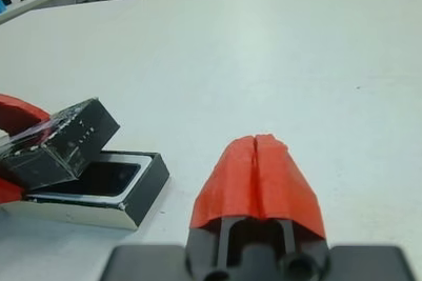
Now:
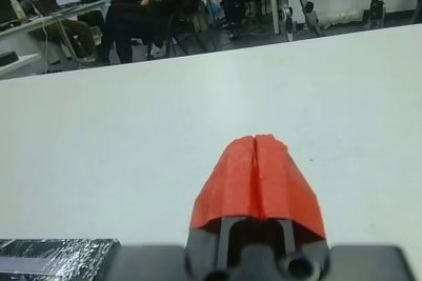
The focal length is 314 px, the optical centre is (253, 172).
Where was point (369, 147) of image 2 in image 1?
[421, 77]
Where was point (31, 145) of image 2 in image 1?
[66, 69]
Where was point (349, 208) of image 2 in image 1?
[396, 133]
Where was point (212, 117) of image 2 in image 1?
[248, 46]
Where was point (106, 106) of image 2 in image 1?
[139, 35]
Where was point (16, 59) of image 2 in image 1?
out of view
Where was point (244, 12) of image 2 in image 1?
out of view
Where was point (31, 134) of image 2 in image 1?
[66, 59]
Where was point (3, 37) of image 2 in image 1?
out of view
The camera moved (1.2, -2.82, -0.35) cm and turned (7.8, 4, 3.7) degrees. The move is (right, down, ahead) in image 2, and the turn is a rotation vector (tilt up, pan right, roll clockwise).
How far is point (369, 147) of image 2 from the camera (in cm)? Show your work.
In image 1: (421, 77)
Lens distortion: small
Without the rotation = (421, 77) rotated by (-7.8, -4, -3.7) degrees = (384, 115)
Shift in y = 115 - 147 = -32 px
Pixels from centre = 115 - 172 = -57 px
Depth = (focal length * move down - pixels from centre * move ahead) / shift = (314 * (-2.82) - (-57) * (-0.35)) / (-32) = (-885.48 - 19.95) / (-32) = -905.43 / (-32) = 28.3 cm
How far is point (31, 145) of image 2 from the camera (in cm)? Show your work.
In image 1: (66, 69)
Lens distortion: small
Without the rotation = (66, 69) rotated by (-7.8, -4, -3.7) degrees = (37, 124)
Shift in y = 124 - 145 = -21 px
Pixels from centre = 124 - 172 = -48 px
Depth = (focal length * move down - pixels from centre * move ahead) / shift = (314 * (-2.82) - (-48) * (-0.35)) / (-21) = (-885.48 - 16.8) / (-21) = -902.28 / (-21) = 43.0 cm
